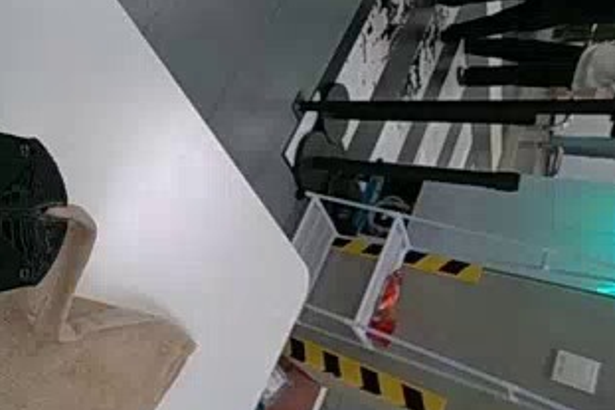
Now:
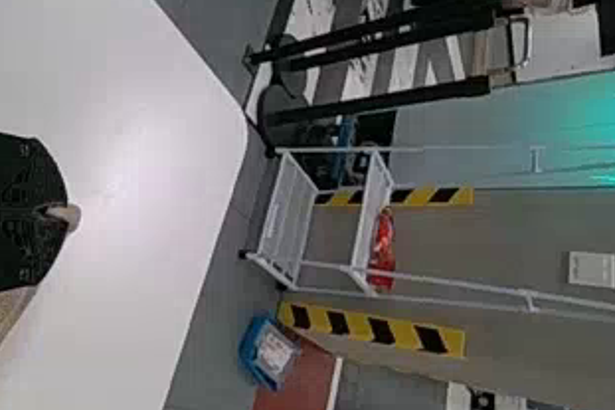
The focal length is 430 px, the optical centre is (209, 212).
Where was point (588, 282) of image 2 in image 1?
[569, 382]
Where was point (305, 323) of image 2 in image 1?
[301, 357]
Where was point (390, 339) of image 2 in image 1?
[377, 390]
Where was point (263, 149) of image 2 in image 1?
[295, 190]
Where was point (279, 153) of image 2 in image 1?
[309, 196]
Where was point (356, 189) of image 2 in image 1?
[373, 240]
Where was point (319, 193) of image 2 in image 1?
[337, 236]
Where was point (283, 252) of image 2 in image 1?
hidden
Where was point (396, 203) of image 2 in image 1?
[408, 263]
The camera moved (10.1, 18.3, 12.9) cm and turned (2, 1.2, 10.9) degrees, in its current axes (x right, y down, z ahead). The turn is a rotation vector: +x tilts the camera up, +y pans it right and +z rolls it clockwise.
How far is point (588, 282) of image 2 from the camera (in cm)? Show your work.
In image 1: (569, 382)
Lens distortion: small
Corrected for the turn = (569, 382) rotated by (-2, -1.2, -10.9) degrees = (585, 326)
Shift in y = 326 - 282 = 44 px
Pixels from centre = 326 - 212 = 114 px
Depth = (focal length · move down - pixels from centre · move ahead) / shift = (430 · 18.3 - 114 · 12.9) / 44 = (7869 - 1470.6) / 44 = 6398.4 / 44 = 145.4 cm
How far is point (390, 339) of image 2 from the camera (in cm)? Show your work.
In image 1: (377, 390)
Lens distortion: small
Corrected for the turn = (377, 390) rotated by (-2, -1.2, -10.9) degrees = (401, 372)
Shift in y = 372 - 339 = 33 px
Pixels from centre = 372 - 212 = 160 px
Depth = (focal length · move down - pixels from centre · move ahead) / shift = (430 · 18.3 - 160 · 12.9) / 33 = (7869 - 2064) / 33 = 5805 / 33 = 175.9 cm
